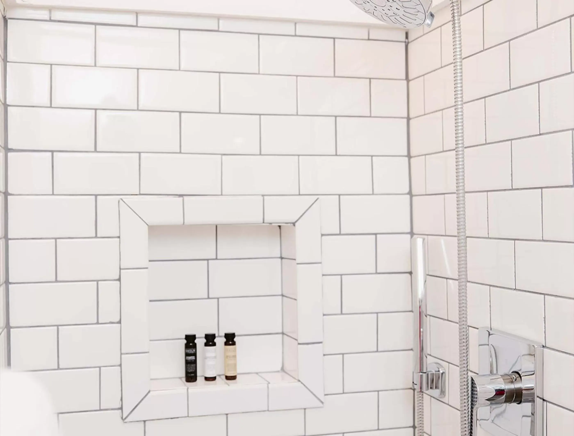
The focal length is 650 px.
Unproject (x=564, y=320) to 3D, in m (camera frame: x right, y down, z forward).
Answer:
(0.44, 0.16, 1.03)

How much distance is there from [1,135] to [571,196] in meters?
1.05

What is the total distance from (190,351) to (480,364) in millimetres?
624

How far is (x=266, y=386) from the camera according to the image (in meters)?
1.44

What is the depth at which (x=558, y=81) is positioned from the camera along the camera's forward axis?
1038 mm

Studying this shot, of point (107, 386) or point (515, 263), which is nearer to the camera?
point (515, 263)

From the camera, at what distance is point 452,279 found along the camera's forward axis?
138 centimetres

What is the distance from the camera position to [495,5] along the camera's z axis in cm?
121

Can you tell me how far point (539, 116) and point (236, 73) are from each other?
661mm

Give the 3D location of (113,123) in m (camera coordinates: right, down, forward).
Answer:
(-0.37, -0.20, 1.38)

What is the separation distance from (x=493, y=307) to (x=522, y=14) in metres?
0.53

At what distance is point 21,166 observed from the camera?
133 centimetres

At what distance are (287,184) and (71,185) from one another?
1.52 ft

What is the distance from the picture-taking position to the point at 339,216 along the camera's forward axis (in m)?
1.50

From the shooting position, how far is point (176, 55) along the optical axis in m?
1.41

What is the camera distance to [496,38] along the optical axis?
1.21 m

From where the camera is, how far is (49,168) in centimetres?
134

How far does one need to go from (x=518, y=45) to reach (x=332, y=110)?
469 mm

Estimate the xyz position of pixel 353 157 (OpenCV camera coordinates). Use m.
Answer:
(0.15, -0.14, 1.51)

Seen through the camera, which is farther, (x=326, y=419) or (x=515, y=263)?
(x=326, y=419)
